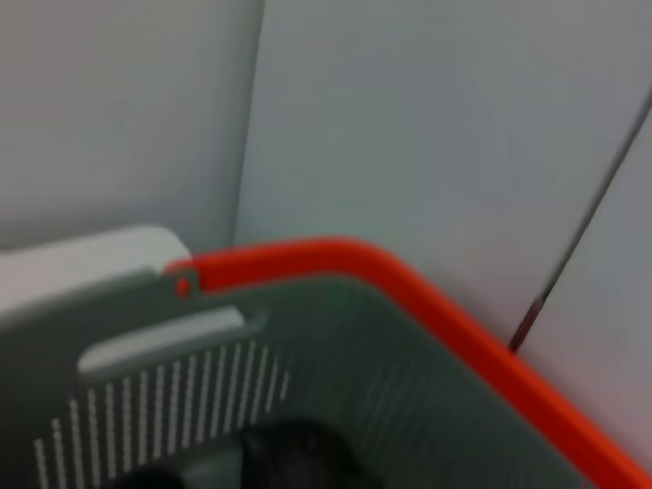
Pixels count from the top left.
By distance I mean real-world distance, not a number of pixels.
Going straight from point (138, 65) to point (51, 136) covers 4 inches.
The camera's distance to point (51, 136) comes out to 23 inches.
The depth of point (138, 65) is 23 inches.
Measured from the camera, point (121, 45) is 22 inches away.
